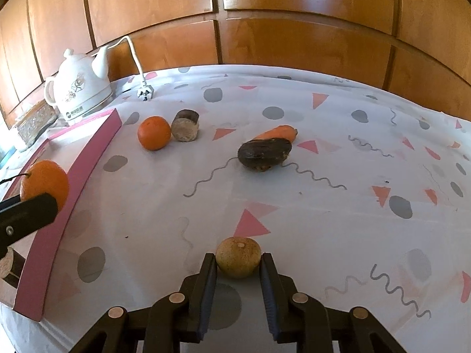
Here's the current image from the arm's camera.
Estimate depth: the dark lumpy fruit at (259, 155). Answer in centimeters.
Approx. 16.6 centimeters
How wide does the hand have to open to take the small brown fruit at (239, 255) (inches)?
Approx. 1.0 inches
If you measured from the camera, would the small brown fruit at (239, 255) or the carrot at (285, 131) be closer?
The small brown fruit
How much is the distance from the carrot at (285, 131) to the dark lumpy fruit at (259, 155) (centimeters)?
Approx. 6.6 centimeters
